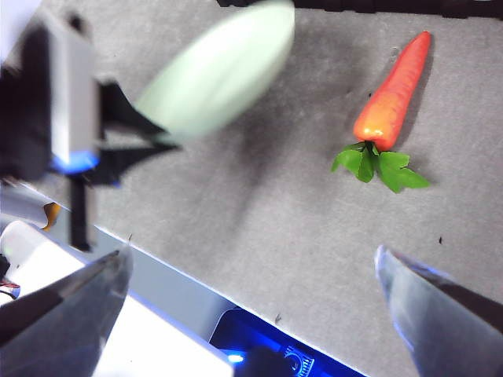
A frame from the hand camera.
[request] Does the carrot at 391,97 appear on the left or right relative to the tool tip?
A. right
B. left
[reply] A. right
[request] Checking: how far is the carrot at 391,97 from my camera right now?
A. 0.635m
B. 0.175m
C. 0.333m
[reply] C. 0.333m
[request] Seen from my wrist camera, is the carrot at 391,97 above or below my line, and how far?
A. 0.030m down
B. 0.030m up
[reply] B. 0.030m up
